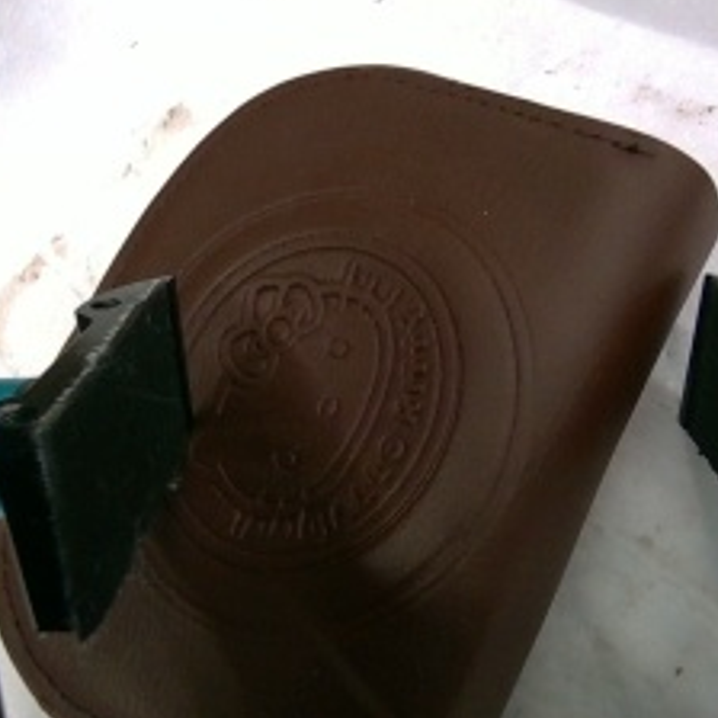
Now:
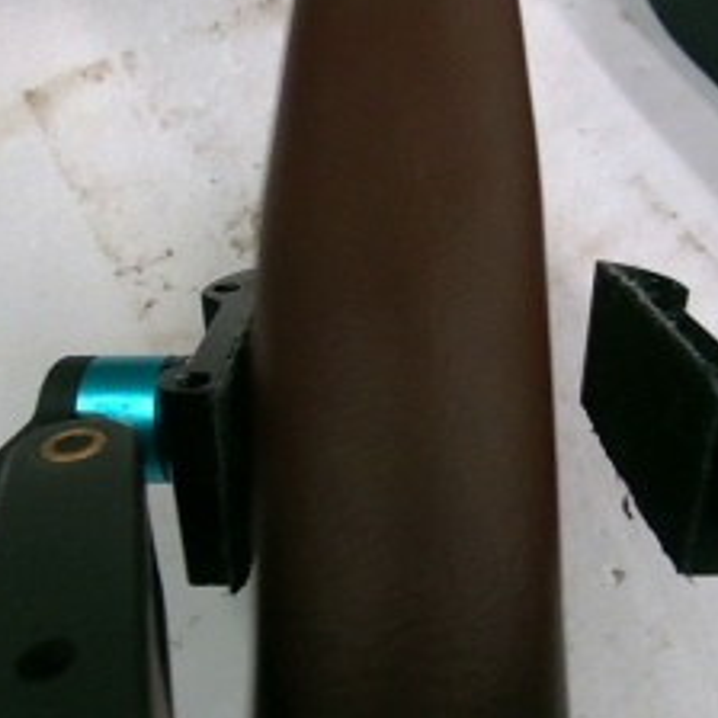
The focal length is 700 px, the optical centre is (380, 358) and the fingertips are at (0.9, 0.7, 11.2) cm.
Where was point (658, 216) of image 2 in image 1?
[690, 119]
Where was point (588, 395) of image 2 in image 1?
[691, 415]
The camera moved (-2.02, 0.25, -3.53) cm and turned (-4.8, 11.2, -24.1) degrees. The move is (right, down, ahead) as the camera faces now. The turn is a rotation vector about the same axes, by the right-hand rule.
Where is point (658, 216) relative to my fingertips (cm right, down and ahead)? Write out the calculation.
In image 1: (690, 119)
Lens distortion: small
Corrected for the turn = (690, 119) rotated by (4.8, -11.2, 24.1) degrees = (623, 188)
Shift in x = 623 - 658 = -35 px
Pixels from centre = 623 - 380 = 243 px
Depth = (focal length · move right - pixels from centre · move ahead) / shift = (700 · (-2.02) - 243 · (-3.53)) / (-35) = (-1414 - (-857.79)) / (-35) = -556.21 / (-35) = 15.9 cm
Right of the camera = (x - centre x) · depth / focal length = (658 - 380) · 15.9 / 700 = 6.3 cm
Down from the camera = (y - centre y) · depth / focal length = (216 - 358) · 15.9 / 700 = -3.2 cm
Offset = (right, down, depth) - fingertips = (6.3, -3.2, 15.9) - (0.9, 0.7, 11.2) = (5.4, -3.9, 4.7) cm
Would closing now pinch that exact spot? no
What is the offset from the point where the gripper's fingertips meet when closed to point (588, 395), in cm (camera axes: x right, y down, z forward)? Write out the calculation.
In image 1: (691, 415)
Lens distortion: small
Corrected for the turn = (691, 415) rotated by (4.8, -11.2, 24.1) degrees = (506, 443)
Shift in x = 506 - 588 = -82 px
Pixels from centre = 506 - 380 = 126 px
Depth = (focal length · move right - pixels from centre · move ahead) / shift = (700 · (-2.02) - 126 · (-3.53)) / (-82) = (-1414 - (-444.78)) / (-82) = -969.22 / (-82) = 11.8 cm
Right of the camera = (x - centre x) · depth / focal length = (588 - 380) · 11.8 / 700 = 3.5 cm
Down from the camera = (y - centre y) · depth / focal length = (395 - 358) · 11.8 / 700 = 0.6 cm
Offset = (right, down, depth) - fingertips = (3.5, 0.6, 11.8) - (0.9, 0.7, 11.2) = (2.6, -0.1, 0.6) cm
Would closing now pinch that exact spot? maybe
